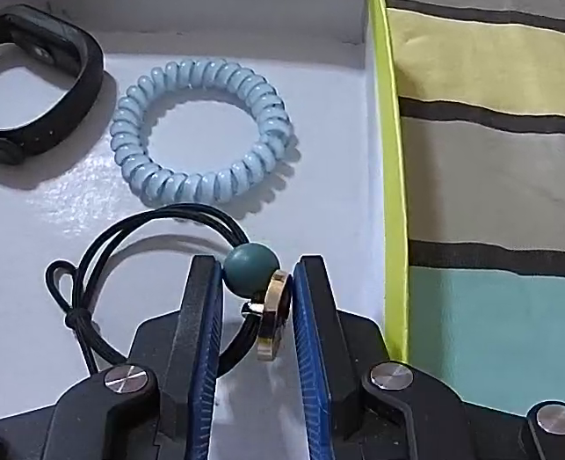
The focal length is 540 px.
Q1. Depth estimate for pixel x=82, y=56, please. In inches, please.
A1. It's about 6.2 in away.

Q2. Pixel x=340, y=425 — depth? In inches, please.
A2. It's about 2.9 in away.

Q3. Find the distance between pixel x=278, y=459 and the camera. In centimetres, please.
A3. Maybe 12.2 cm.

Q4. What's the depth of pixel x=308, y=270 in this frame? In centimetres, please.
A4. Somewhere near 11.2 cm.

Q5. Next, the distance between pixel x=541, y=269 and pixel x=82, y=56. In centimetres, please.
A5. Roughly 15.5 cm in a straight line.

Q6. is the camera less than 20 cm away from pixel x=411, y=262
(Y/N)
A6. Y.

